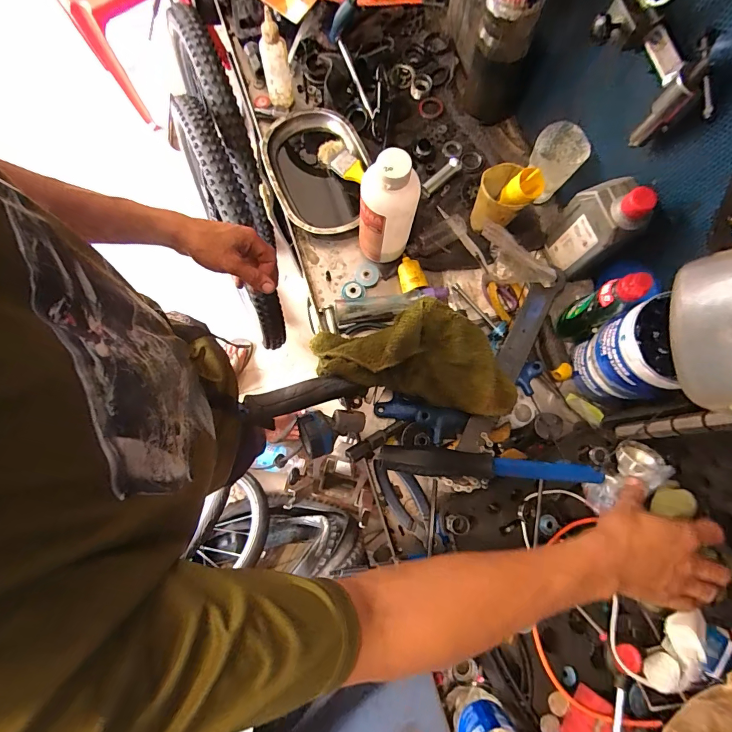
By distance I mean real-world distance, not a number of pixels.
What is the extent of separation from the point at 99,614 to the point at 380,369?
37.2 cm

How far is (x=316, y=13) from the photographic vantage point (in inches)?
24.88

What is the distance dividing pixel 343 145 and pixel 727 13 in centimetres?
45.6

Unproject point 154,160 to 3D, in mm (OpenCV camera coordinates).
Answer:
(-883, -860, 1626)

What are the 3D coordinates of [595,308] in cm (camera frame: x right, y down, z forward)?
(29.7, -7.5, 50.4)

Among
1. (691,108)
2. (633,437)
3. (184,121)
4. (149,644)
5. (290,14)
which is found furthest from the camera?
(184,121)

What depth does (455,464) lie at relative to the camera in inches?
18.13

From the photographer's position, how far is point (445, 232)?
1.991 ft

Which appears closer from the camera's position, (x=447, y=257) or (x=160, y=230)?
(x=160, y=230)

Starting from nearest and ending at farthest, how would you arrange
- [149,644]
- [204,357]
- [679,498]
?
[149,644] < [679,498] < [204,357]

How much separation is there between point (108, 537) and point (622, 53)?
0.643 meters

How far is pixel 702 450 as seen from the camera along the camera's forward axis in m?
0.448

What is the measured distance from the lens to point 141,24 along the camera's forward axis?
1.274 m

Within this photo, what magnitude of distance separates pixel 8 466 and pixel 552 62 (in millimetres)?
713

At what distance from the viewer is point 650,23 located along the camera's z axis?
0.385m

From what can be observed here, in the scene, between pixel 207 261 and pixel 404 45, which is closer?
pixel 207 261

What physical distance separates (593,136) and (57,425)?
668 millimetres

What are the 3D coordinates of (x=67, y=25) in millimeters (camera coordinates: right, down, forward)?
(-1041, -1186, 1353)

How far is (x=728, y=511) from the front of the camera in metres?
0.446

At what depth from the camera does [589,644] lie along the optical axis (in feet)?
1.522

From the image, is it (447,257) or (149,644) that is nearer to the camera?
(149,644)

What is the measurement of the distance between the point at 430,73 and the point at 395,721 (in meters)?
1.149

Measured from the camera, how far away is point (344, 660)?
0.270 meters
